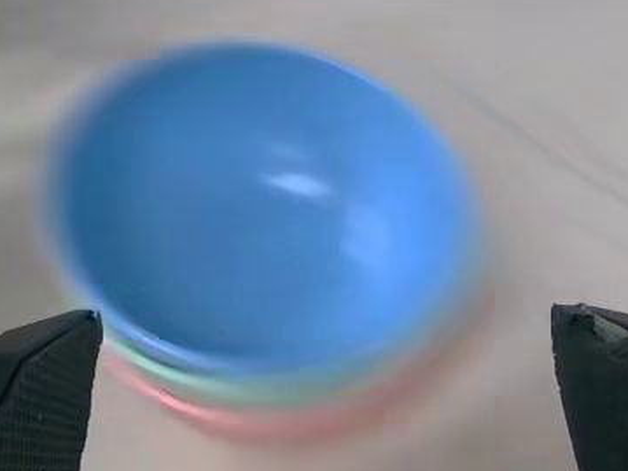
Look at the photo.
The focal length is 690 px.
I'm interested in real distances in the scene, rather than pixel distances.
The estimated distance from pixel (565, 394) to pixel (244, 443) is 16.4 cm.
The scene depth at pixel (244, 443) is 24.3 cm.
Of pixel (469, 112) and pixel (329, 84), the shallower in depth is pixel (329, 84).
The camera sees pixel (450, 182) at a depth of 24.0 cm.
